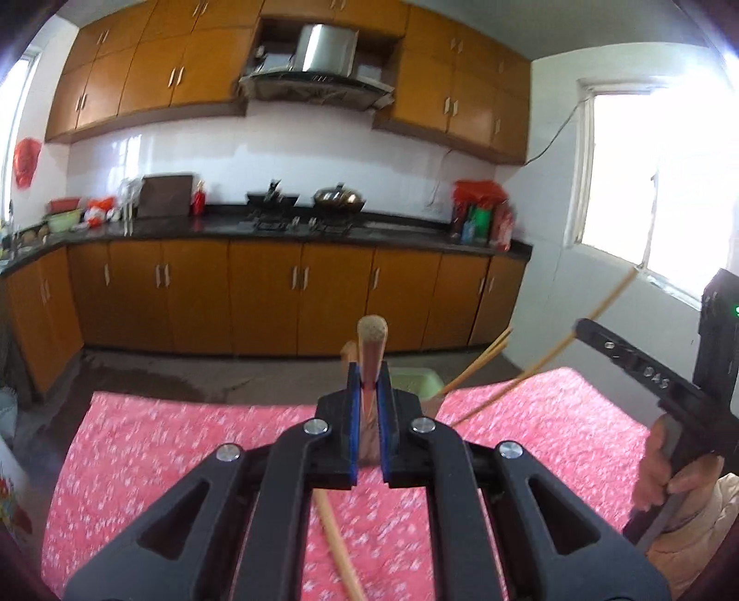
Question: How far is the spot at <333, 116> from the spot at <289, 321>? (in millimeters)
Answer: ~1390 millimeters

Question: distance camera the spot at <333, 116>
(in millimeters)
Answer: ~1633 millimeters

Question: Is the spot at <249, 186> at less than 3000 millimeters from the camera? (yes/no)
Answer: yes

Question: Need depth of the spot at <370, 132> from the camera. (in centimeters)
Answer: ~174.2 centimeters

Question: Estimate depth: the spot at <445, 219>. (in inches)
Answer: ~84.4 inches

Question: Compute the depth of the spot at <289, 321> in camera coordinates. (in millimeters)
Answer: ~1515 millimeters

